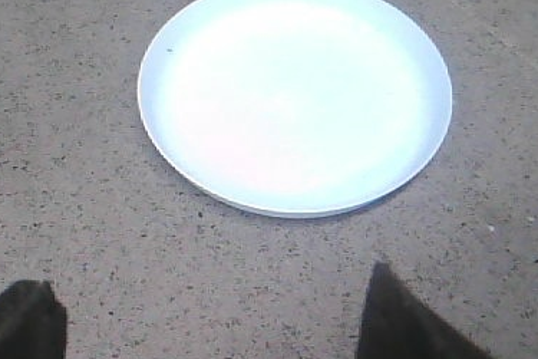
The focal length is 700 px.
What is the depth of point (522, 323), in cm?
34.4
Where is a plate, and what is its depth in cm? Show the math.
Pixel: (294, 96)
Opposite edges: (138, 98), (451, 98)
Apparent size = 451 - 138 = 313 px
True size ≈ 18.1 cm
Distance from the camera = focal length · true size / apparent size = 700 · 18.1 / 313 = 40.5 cm
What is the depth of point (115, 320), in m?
0.350
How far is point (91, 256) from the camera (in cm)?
37.1
